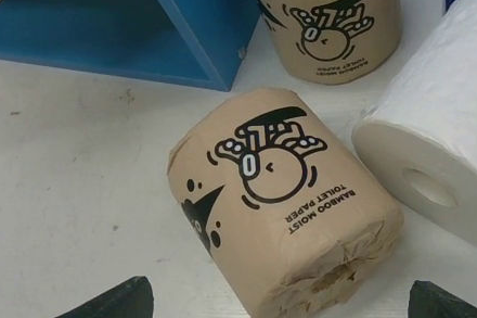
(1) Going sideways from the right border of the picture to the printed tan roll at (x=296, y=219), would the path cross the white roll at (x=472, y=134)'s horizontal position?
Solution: yes
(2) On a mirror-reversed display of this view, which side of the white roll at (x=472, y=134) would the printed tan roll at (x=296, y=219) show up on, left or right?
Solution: right
